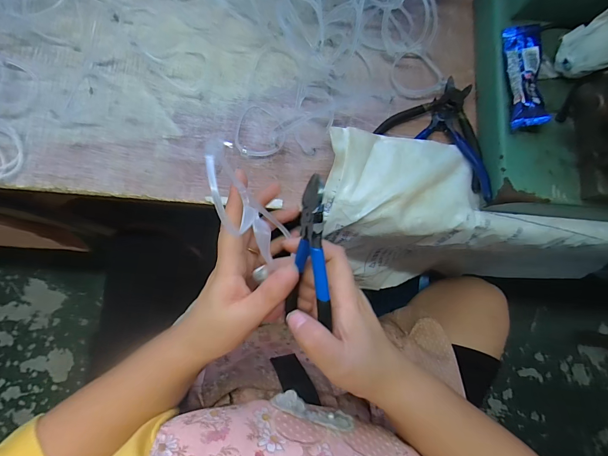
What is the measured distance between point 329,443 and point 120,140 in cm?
34.3

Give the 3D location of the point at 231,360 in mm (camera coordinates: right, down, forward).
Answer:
(-91, 168, 414)

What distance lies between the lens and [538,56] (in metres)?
0.318

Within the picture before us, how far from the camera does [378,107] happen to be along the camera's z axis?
14.32 inches

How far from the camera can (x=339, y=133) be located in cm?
32.0

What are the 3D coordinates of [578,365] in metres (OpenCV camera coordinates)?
(0.880, 0.442, 1.051)

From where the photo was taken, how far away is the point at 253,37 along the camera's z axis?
1.218ft

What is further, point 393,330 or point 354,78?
point 393,330

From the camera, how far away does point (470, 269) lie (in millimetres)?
705

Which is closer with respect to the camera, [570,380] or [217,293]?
[217,293]

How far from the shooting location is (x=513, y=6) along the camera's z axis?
1.113ft

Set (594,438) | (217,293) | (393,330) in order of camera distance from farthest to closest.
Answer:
(594,438)
(393,330)
(217,293)

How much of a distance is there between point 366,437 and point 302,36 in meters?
0.401

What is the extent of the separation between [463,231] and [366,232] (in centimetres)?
10.2

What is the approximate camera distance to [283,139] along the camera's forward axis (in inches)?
13.85

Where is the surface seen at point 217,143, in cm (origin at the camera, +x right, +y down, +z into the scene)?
(-9.3, -9.1, 35.0)

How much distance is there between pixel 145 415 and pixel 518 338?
46.31 inches

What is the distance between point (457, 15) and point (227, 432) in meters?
0.492

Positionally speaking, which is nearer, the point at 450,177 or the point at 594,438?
the point at 450,177

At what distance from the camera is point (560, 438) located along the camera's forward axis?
1.013m

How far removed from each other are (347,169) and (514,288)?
1.069m

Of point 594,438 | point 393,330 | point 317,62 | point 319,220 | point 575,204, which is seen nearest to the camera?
point 319,220

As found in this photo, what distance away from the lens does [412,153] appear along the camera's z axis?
0.336 meters
